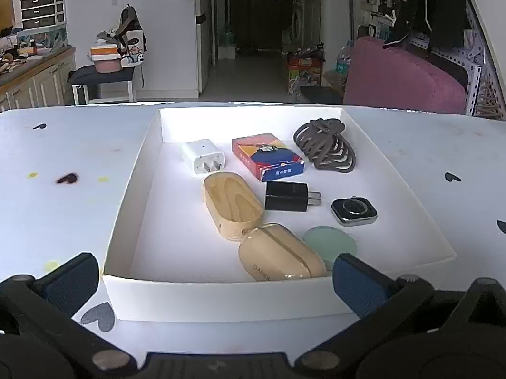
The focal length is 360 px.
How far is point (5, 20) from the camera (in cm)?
249.2
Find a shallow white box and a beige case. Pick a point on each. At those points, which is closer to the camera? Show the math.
Shallow white box: pixel (170, 267), depth: about 29.8 cm
Beige case: pixel (273, 254), depth: about 25.7 cm
Depths: 25.7 < 29.8
Closer: beige case
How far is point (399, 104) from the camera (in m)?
1.016
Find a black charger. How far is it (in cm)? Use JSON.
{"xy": [283, 196], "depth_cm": 35.1}
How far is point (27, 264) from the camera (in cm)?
29.7
